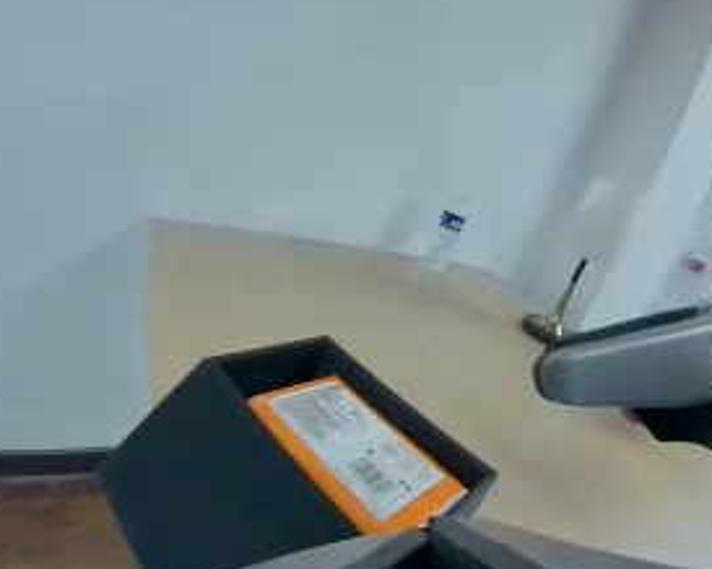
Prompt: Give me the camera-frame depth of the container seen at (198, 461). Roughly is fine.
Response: Around 8 in

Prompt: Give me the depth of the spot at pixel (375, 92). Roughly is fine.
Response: Around 33 in

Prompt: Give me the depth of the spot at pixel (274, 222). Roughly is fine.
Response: Around 34 in

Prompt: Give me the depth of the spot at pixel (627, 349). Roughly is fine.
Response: Around 5 in

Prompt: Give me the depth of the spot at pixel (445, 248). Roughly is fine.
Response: Around 39 in

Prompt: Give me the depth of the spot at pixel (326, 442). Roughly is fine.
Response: Around 9 in

